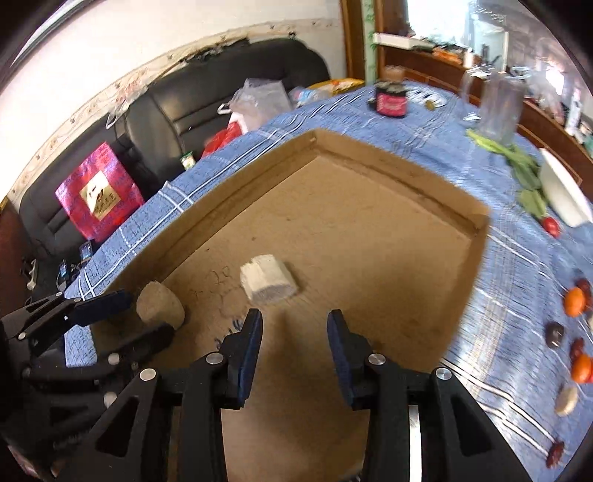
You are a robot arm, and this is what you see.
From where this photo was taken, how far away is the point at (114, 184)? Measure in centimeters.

approx. 64.1 cm

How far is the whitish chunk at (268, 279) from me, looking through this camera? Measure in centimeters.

approx. 13.8 cm

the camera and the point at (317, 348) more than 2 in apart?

yes

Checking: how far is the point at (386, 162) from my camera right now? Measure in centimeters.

approx. 19.2 cm

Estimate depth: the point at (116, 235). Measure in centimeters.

approx. 21.8 cm

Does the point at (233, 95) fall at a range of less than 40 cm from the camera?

no

